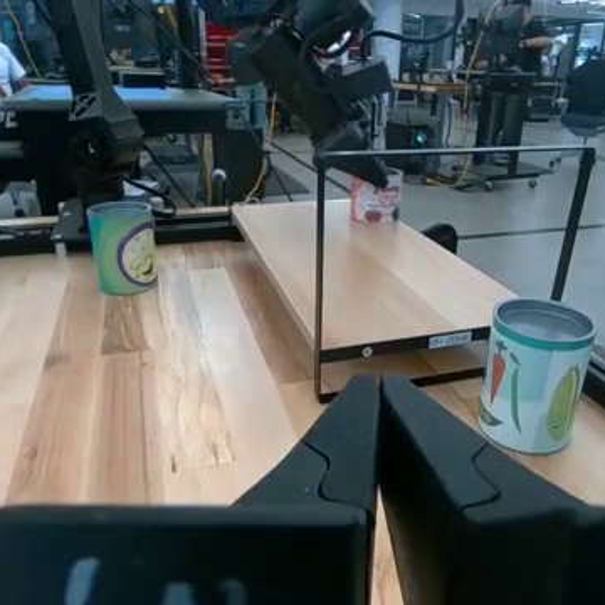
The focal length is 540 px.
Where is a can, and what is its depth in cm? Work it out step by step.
Pixel: (541, 330)
Edge pixels: (525, 451), (547, 301)
Apparent size = sqrt((547 - 525)**2 + (451 - 301)**2) = 152 px
Actual size ~ 10.2 cm
Depth = focal length * actual size / apparent size = 540 * 10.2 / 152 = 36.2 cm
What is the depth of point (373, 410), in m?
0.084
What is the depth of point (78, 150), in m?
0.655
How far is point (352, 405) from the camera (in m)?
0.085
